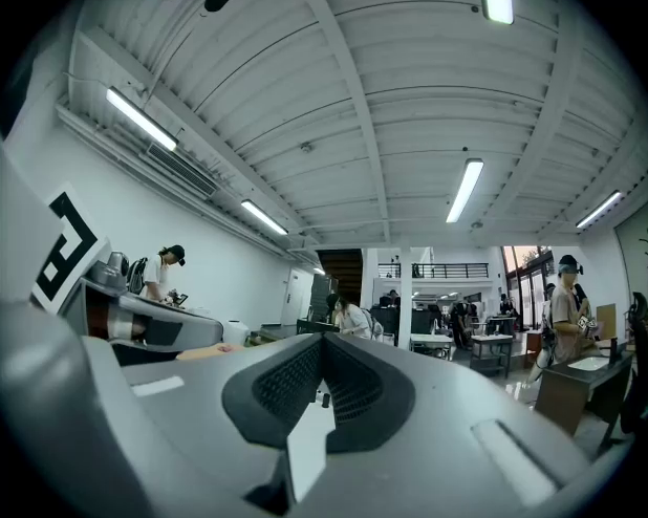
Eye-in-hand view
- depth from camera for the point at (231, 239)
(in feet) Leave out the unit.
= 10.8
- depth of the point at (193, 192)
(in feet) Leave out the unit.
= 6.6
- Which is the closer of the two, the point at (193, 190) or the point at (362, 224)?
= point at (193, 190)
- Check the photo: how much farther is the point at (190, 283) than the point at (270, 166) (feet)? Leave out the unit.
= 1.9
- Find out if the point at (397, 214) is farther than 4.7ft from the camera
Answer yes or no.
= yes
